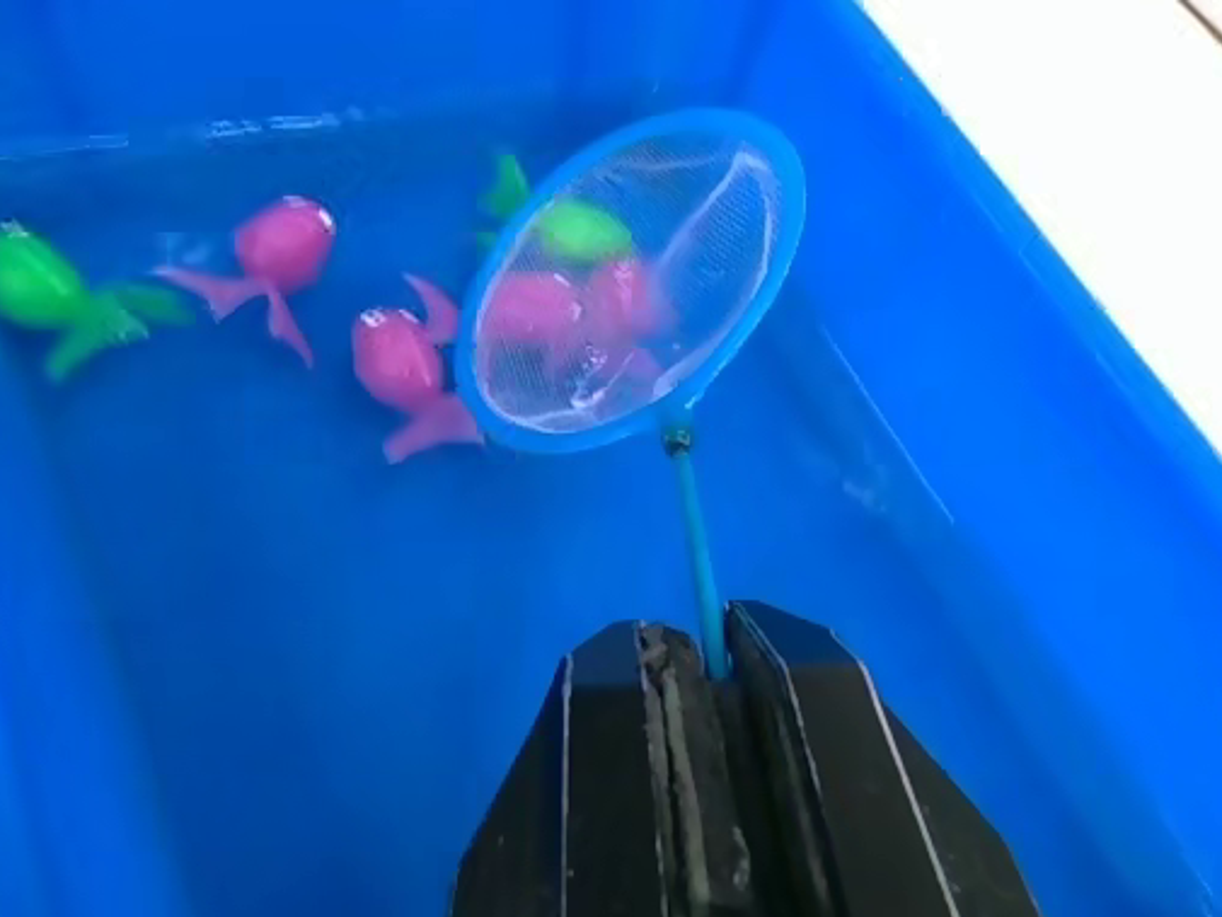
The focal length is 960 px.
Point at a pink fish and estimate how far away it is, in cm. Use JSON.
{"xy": [284, 243], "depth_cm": 20.3}
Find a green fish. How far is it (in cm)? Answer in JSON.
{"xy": [27, 279], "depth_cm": 18.5}
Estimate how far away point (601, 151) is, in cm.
17.1
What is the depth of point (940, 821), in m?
0.063
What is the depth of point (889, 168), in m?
0.205
